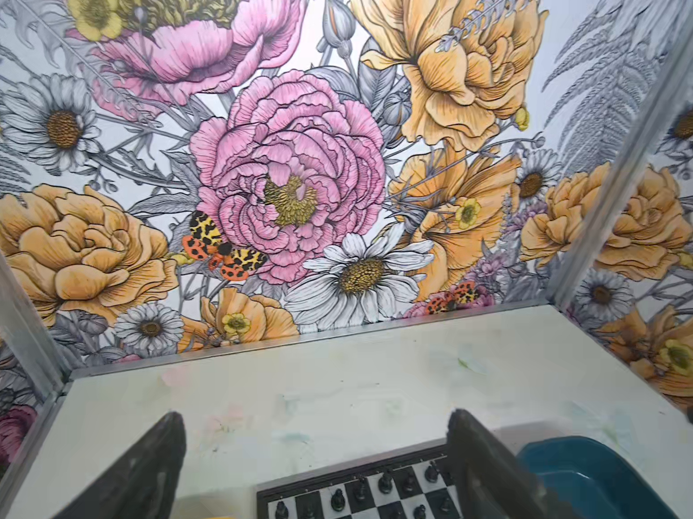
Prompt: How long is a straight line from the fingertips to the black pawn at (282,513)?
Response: about 40.7 cm

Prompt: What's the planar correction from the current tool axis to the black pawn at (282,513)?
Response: left by 4.4 cm; down by 37.3 cm

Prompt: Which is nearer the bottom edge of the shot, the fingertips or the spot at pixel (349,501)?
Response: the spot at pixel (349,501)

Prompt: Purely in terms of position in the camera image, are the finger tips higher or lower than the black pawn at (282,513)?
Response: higher

